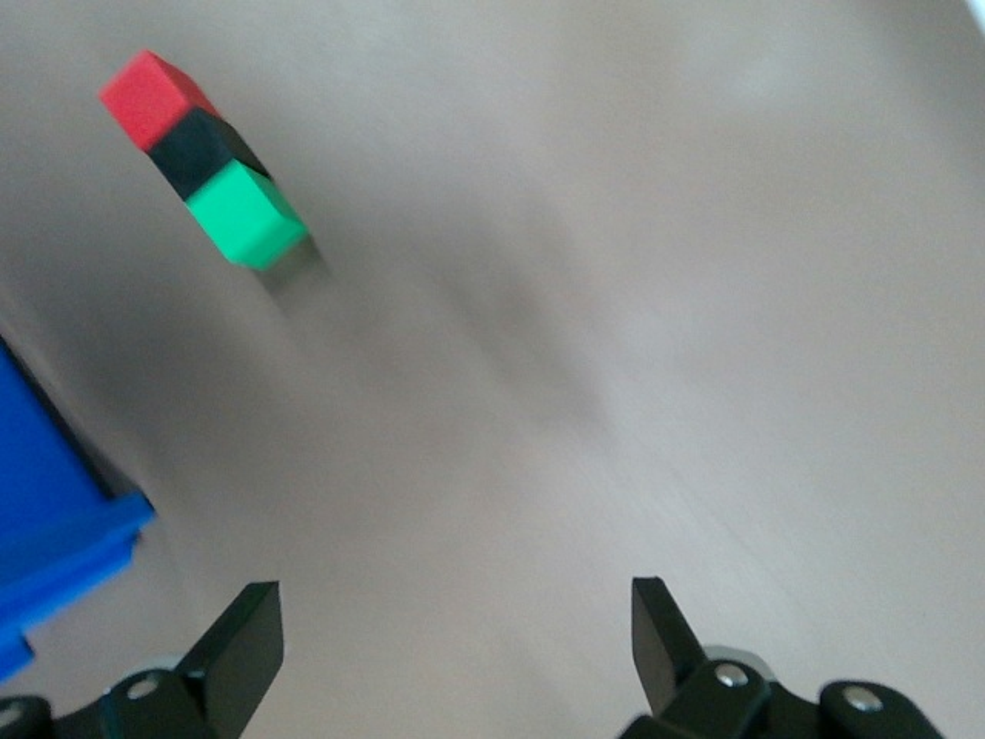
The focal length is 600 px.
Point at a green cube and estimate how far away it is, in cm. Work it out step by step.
Pixel: (240, 208)
Opposite edges: (213, 178), (279, 255)
Apparent size = sqrt((279 - 213)^2 + (255 - 178)^2) = 101 px
Physical size ≈ 4.9 cm
Distance from the camera = focal length * physical size / apparent size = 600 * 4.9 / 101 = 29.1 cm
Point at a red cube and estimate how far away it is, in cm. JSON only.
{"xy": [148, 96], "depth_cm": 29.0}
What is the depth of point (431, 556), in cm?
33.1
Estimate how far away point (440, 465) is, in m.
0.327
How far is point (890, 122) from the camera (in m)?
0.292
